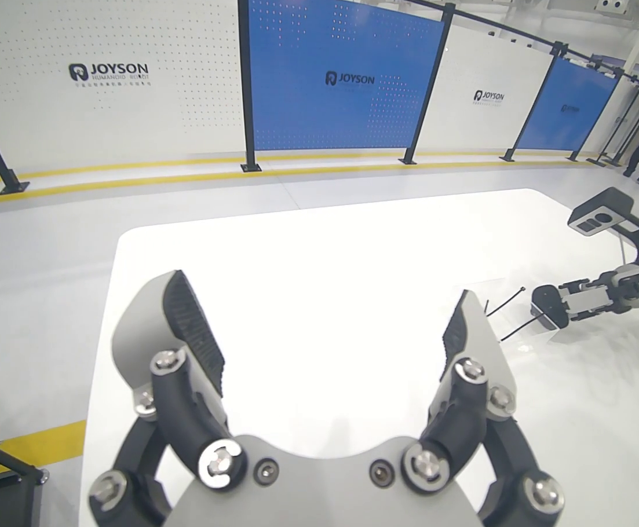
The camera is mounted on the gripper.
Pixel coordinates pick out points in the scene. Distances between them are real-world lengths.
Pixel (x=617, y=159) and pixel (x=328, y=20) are 4.6 meters apart.
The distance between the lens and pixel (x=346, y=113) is 2.1 meters.
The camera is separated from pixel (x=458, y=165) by 2.8 meters.
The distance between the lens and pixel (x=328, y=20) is 1.7 meters.
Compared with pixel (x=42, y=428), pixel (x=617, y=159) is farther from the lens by 2.9 meters.
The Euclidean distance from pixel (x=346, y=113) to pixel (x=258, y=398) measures 2.3 meters.
